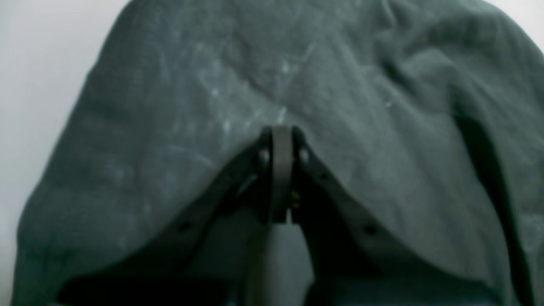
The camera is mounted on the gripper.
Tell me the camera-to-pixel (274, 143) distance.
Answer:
About 100 millimeters
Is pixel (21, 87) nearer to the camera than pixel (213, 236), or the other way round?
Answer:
Pixel (213, 236)
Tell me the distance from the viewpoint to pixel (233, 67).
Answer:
About 141 millimeters
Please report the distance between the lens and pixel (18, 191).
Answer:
About 94 millimeters
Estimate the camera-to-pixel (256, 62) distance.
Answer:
About 145 millimeters
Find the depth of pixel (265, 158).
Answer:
About 96 millimeters
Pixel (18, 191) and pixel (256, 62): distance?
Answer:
About 130 millimeters
